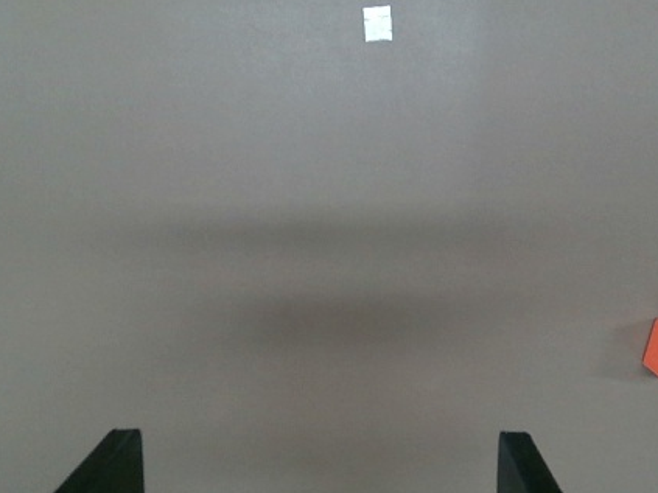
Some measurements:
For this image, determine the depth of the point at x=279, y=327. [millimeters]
That's 596 mm.
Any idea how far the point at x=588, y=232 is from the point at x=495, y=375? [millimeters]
Around 168 mm, point to point.
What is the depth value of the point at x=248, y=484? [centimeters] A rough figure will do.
Roughly 64 cm from the viewpoint.
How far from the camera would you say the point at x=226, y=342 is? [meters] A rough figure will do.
Depth: 0.60 m.
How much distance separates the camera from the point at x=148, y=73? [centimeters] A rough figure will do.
I'd say 54 cm.
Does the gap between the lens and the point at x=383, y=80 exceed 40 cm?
Yes.
